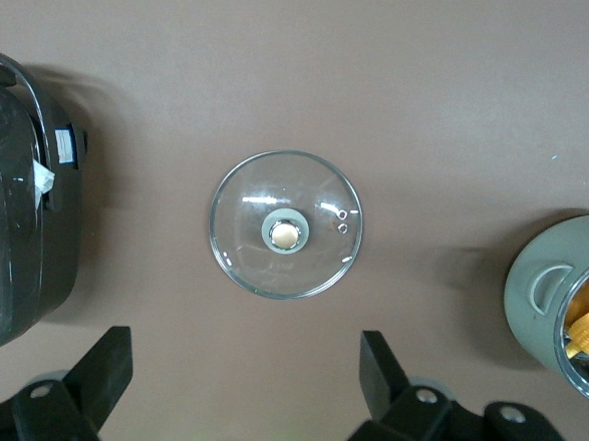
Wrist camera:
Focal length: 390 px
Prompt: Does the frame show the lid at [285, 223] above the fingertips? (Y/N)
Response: Y

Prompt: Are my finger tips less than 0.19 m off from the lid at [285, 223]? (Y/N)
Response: N

